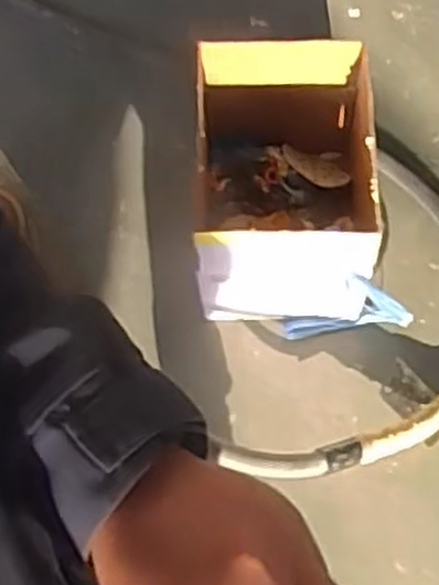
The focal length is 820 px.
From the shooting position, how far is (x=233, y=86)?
1365 millimetres

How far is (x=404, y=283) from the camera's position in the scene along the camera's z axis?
1.45 meters

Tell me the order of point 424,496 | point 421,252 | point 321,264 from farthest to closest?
point 421,252, point 424,496, point 321,264

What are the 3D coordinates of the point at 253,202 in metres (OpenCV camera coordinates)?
(0.060, -0.161, 1.457)

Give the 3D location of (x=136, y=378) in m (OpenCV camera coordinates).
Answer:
(-0.036, 0.037, 0.376)

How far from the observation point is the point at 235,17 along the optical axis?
1.70m

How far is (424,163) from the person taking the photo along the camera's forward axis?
1545 mm

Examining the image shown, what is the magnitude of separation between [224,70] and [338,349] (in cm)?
51.0

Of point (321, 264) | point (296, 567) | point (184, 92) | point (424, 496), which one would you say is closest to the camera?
point (296, 567)

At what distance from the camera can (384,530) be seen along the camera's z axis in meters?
1.31

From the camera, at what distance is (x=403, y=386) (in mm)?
1392

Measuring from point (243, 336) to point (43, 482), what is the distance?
107.0cm

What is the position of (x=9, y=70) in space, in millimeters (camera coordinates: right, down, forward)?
(-478, -506, 1854)

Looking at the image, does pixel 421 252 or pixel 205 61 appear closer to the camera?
pixel 205 61

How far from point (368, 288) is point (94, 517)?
39.11 inches

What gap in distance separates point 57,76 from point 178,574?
64.14 inches

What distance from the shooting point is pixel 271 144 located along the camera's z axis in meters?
1.48

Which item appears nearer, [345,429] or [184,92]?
[345,429]

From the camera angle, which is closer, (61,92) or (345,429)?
(345,429)

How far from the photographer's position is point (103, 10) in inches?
69.87

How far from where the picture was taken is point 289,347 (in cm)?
142.5

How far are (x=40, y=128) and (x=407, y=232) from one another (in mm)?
892

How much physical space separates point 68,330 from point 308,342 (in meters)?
1.07
